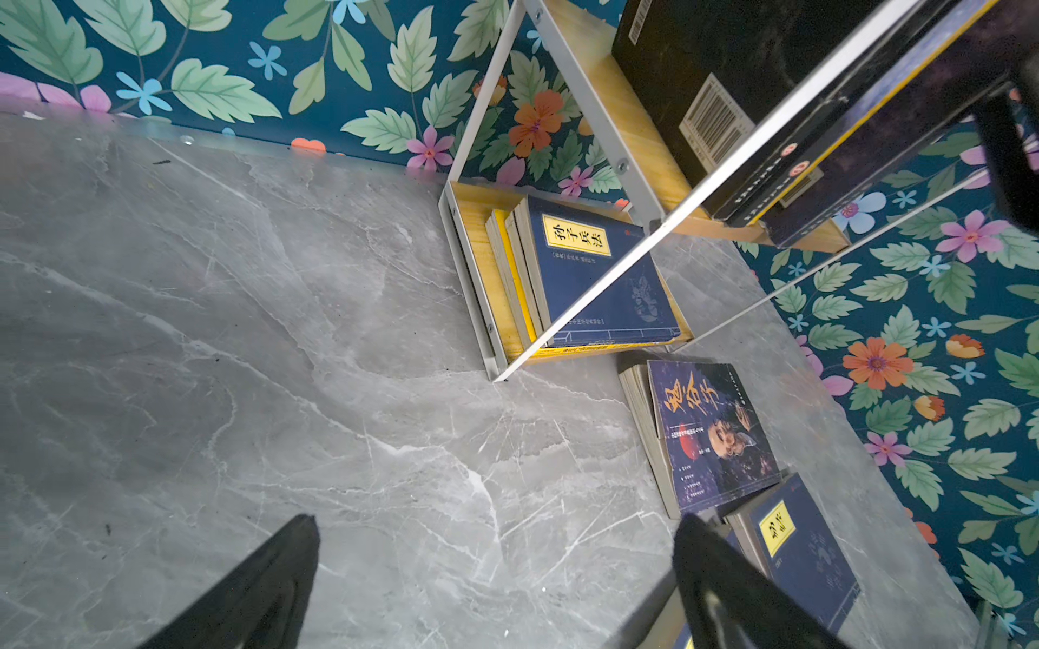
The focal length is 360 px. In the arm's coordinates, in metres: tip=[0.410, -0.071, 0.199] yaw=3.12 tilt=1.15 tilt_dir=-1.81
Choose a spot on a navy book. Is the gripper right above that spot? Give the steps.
Navy book: at (719, 451)
Going straight down, the gripper lands at: (368, 584)
Gap right in the image ≈ 0.375 m
Gap up in the image ≈ 0.125 m
Image right, in the arm's axes = (cos(yaw), sin(yaw)) = (cos(3.12), sin(3.12)) = (-1.000, 0.022)
Image up, in the arm's axes = (-sin(yaw), cos(yaw)) = (-0.022, -1.000)
Move = gap right × image right + gap up × image up = 0.375 × (-1.000, 0.022) + 0.125 × (-0.022, -1.000) = (-0.378, -0.117) m
Target = tip + move = (0.410, -0.071) + (-0.378, -0.117) = (0.032, -0.188) m
Length of the move = √((-0.378)² + (-0.117)²) = 0.396 m
Lined up (within 0.02 m)? 0.396 ≥ 0.02, so no
